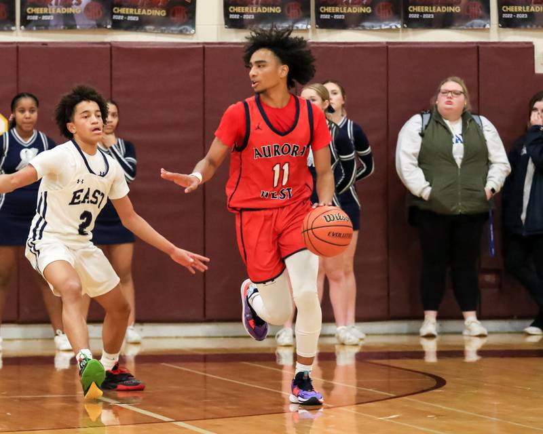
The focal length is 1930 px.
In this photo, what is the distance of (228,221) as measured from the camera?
678 inches

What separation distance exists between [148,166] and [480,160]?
294 cm

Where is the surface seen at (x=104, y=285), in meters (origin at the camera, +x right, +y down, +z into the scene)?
(-0.94, 0.38, 10.78)

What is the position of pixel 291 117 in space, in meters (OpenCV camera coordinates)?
(0.11, -0.54, 10.42)

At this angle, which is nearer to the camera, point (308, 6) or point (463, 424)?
point (463, 424)

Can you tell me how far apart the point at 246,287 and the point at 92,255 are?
3.44 feet

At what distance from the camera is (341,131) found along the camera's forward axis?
15.2 meters

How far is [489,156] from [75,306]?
7215mm

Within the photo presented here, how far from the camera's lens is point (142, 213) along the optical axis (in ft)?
56.0

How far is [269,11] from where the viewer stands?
17.5 metres

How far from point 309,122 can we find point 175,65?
273 inches

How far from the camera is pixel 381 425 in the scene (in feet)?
28.6

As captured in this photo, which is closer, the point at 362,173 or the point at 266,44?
the point at 266,44

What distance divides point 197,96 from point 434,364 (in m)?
5.02

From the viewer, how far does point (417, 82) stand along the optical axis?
57.9 feet

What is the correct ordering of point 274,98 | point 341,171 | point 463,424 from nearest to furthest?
point 463,424 < point 274,98 < point 341,171

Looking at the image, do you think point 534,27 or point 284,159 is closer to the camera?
point 284,159

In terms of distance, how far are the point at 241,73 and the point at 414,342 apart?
2.98m

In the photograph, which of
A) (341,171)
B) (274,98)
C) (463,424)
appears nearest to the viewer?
(463,424)

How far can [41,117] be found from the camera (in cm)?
1694

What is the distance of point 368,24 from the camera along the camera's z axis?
17828 millimetres

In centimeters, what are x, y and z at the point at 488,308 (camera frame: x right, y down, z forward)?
(200, 84, 1773)

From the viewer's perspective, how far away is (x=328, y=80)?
1703cm
